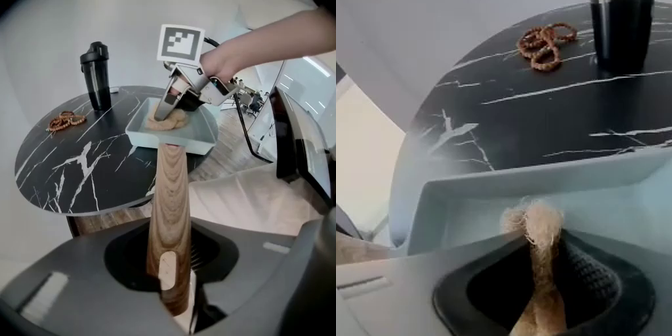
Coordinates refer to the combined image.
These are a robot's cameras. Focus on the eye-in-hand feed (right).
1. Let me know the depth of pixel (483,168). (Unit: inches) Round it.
Roughly 7 inches from the viewpoint.
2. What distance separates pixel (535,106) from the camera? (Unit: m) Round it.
I'd estimate 0.19 metres.
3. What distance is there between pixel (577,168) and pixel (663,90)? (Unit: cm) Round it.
Just about 15 centimetres.
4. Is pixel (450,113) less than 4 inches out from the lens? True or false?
False.
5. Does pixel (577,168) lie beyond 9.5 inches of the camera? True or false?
False.
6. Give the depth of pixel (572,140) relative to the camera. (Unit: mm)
Looks like 148 millimetres.
